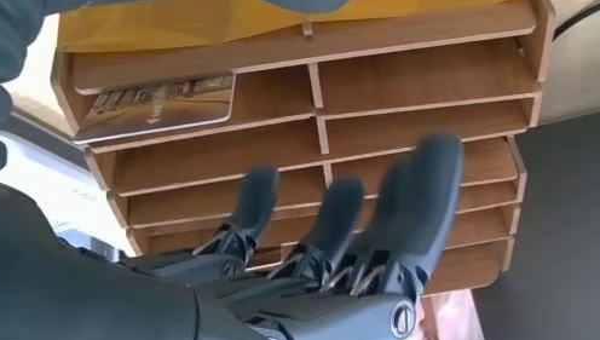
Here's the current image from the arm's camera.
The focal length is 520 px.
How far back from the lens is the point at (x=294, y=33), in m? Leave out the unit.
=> 0.215
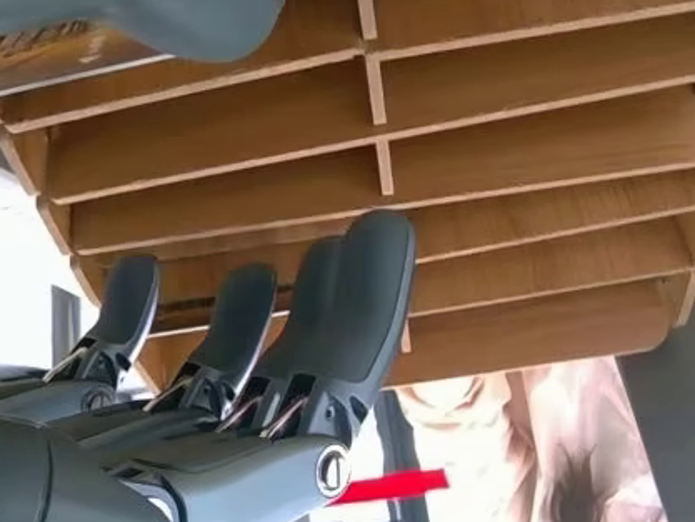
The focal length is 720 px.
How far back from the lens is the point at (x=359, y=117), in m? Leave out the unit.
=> 0.201
